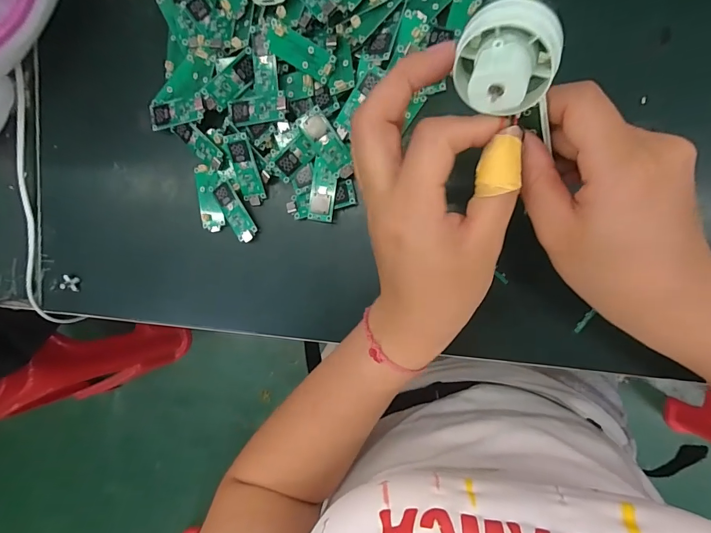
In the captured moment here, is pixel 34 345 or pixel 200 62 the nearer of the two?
pixel 200 62

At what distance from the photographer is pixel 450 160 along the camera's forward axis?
0.539ft

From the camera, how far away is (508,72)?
14.6cm

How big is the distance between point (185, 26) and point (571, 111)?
0.271 metres

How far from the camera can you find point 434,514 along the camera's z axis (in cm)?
16.3

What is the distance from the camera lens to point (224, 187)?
0.980 feet

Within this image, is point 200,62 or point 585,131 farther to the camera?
point 200,62

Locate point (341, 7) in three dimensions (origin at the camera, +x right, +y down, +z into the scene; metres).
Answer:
(-0.008, -0.167, 0.261)

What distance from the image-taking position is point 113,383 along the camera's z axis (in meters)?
1.032

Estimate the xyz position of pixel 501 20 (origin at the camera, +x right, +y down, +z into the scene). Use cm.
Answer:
(5.3, -8.9, 14.5)

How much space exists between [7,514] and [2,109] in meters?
1.695

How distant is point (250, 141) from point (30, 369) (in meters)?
0.768

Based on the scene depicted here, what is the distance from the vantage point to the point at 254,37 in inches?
10.90

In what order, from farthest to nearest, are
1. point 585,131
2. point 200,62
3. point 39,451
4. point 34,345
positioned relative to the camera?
point 39,451 > point 34,345 > point 200,62 > point 585,131

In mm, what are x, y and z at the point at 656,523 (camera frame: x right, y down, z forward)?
(128, 109, 158)

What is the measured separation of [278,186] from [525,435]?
10.28 inches

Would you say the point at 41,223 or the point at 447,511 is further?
the point at 41,223

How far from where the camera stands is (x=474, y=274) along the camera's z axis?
186 mm

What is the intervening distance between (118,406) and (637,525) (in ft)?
4.683

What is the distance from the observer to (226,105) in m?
0.296

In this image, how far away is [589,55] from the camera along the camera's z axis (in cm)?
24.9

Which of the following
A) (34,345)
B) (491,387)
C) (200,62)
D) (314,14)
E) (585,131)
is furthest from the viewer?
(34,345)

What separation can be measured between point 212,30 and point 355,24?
0.103m
